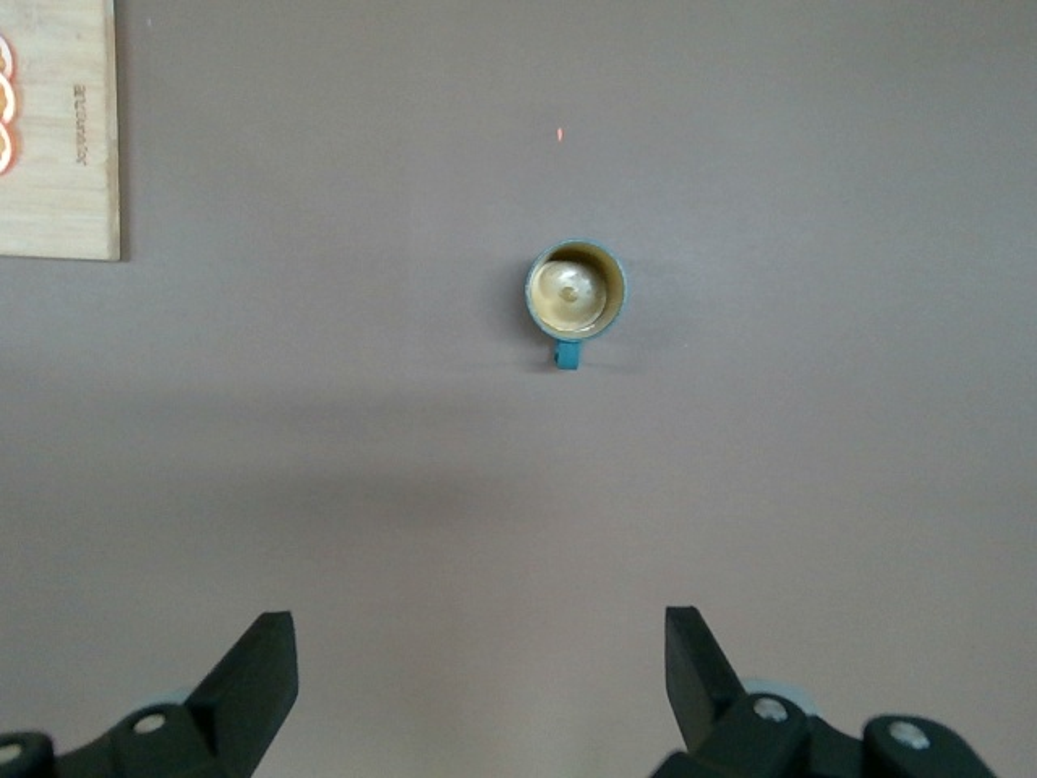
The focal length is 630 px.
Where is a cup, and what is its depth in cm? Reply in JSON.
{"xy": [574, 282], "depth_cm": 60.0}
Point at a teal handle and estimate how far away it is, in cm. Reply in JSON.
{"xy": [567, 349], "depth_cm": 57.2}
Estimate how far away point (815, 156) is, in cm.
58.4
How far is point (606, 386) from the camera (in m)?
0.612
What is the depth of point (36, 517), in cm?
63.2
